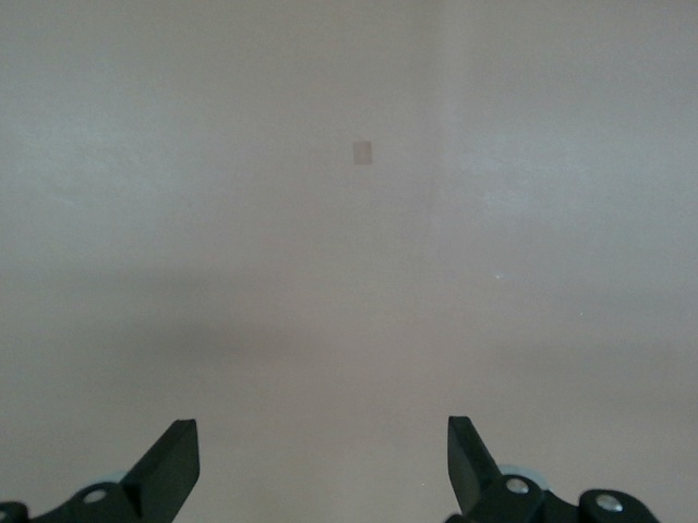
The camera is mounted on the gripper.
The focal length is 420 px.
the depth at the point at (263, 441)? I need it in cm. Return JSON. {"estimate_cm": 60}
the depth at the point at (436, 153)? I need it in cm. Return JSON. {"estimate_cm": 55}
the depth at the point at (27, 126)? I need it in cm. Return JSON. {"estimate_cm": 54}
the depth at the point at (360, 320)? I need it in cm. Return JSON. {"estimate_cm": 58}
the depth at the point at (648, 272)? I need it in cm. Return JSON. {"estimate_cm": 57}
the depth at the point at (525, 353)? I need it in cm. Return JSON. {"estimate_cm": 58}
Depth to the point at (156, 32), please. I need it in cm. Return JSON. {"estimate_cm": 52}
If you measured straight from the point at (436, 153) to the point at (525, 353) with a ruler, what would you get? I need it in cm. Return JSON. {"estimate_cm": 30}
